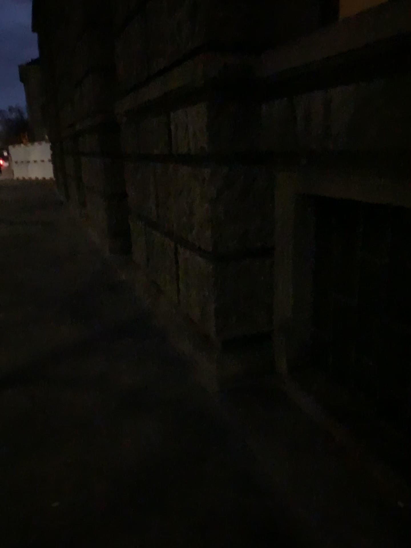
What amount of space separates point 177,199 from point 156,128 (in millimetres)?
659

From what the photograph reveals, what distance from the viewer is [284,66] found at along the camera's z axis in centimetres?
197

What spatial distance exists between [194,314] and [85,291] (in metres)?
1.89

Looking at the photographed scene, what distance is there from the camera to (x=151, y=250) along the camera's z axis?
12.3 feet

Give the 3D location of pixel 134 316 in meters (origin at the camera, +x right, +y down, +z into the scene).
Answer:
(-0.57, 0.40, 3.76)

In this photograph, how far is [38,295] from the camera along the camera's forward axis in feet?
14.5

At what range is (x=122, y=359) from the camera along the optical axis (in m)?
3.03

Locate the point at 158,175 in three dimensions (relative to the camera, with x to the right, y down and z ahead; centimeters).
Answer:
(-33, -66, 328)

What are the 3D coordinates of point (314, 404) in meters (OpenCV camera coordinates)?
(0.55, 0.68, 2.28)

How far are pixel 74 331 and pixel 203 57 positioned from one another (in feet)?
7.24

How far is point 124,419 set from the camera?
2363 mm

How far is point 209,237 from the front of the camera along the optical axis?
2385 mm

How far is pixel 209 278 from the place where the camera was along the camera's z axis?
245 cm

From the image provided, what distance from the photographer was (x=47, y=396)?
2.62 meters

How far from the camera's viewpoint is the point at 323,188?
205cm
